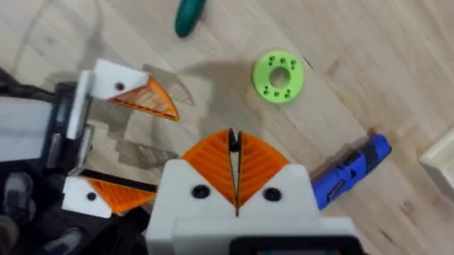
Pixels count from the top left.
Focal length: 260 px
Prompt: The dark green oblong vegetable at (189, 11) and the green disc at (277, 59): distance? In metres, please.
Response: About 0.160 metres

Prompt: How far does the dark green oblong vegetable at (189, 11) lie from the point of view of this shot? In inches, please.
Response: About 15.8 inches

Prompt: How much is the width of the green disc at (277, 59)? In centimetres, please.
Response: About 8.8 centimetres

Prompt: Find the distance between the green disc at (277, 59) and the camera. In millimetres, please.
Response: About 437 millimetres

